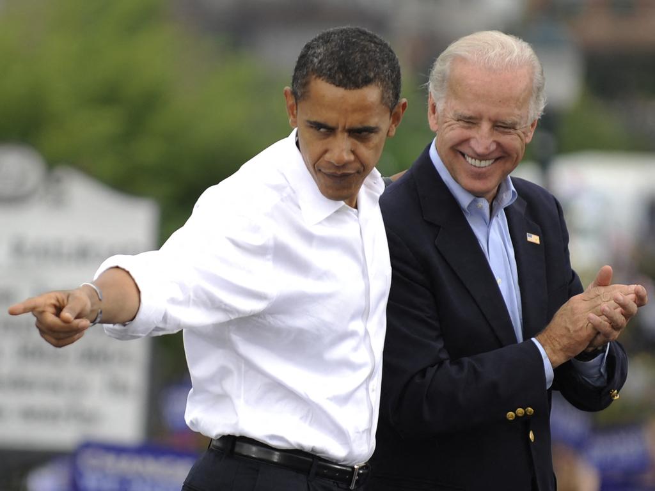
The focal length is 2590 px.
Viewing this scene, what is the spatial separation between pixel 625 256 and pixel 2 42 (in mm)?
13769

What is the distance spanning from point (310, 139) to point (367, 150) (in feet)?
0.48

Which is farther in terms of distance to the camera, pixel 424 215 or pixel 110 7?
pixel 110 7

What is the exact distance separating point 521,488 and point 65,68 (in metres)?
25.3

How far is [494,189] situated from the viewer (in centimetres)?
762

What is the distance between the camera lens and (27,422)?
18797 millimetres

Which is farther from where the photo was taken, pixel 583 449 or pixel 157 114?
pixel 157 114

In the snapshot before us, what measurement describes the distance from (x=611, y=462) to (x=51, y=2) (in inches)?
758

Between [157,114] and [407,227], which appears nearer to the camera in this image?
[407,227]

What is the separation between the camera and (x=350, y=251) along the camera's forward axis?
6.62 m

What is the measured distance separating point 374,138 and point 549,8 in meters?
30.3

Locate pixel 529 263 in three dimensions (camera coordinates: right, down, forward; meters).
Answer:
(0.59, 0.05, 7.60)

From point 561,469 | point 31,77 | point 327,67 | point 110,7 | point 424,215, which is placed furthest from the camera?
point 110,7

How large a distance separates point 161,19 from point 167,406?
18.2m

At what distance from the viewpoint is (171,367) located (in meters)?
28.7

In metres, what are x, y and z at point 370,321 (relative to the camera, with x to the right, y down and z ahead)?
(0.11, 0.20, 6.70)

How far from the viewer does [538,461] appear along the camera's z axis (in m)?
7.46

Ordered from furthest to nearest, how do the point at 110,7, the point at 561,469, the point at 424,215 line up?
the point at 110,7, the point at 561,469, the point at 424,215

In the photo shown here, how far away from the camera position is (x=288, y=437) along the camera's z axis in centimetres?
634

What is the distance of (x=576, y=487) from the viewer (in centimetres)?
1642

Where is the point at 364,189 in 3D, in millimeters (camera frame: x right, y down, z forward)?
(99, -151, 6973)

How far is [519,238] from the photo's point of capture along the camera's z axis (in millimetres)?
7680

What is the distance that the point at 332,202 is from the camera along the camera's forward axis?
6547 millimetres
